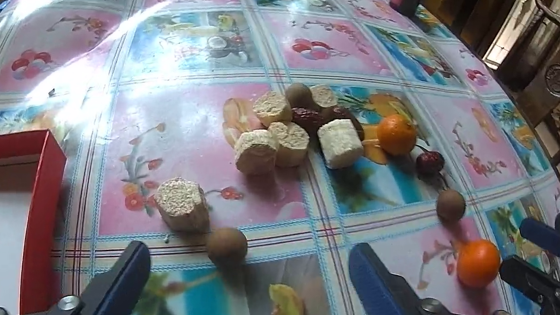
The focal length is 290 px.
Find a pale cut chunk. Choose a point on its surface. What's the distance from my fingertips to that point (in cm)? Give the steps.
Where the fingertips would meet: at (248, 248), depth ~ 13.1 cm
Pale cut chunk: at (181, 200), depth ~ 14.7 cm
Ahead = object depth - fingertip depth = 14.7 - 13.1 = 1.6 cm
Right of the fingertips ~ -3.5 cm
Down from the fingertips ~ -2.1 cm
Distance = sqrt(ahead**2 + right**2 + down**2) = sqrt(1.6**2 + (-3.5)**2 + (-2.1)**2) = 4.4 cm
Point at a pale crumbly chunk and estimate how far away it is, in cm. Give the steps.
Pixel: (341, 145)
Edges: (333, 120), (347, 166)
Span in the image = sqrt((347 - 333)**2 + (166 - 120)**2) = 48 px
Physical span ~ 3.2 cm
Depth = focal length * physical span / span in the image = 290 * 3.2 / 48 = 19.3 cm
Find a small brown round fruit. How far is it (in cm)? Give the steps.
Pixel: (225, 244)
Edges: (206, 249), (247, 244)
Span in the image = sqrt((247 - 206)**2 + (249 - 244)**2) = 41 px
Physical span ~ 2.0 cm
Depth = focal length * physical span / span in the image = 290 * 2.0 / 41 = 14.1 cm
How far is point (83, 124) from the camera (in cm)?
19.0
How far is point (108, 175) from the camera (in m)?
0.170
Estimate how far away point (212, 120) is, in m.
0.204
